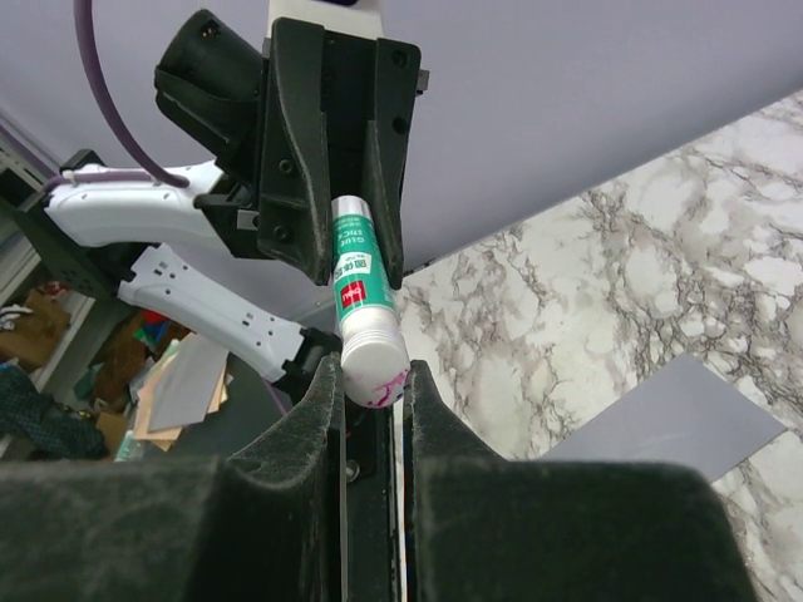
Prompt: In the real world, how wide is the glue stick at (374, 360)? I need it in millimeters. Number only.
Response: 18

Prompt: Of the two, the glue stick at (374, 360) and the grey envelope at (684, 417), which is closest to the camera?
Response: glue stick

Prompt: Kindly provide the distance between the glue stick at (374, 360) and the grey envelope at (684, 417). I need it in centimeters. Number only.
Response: 43.0

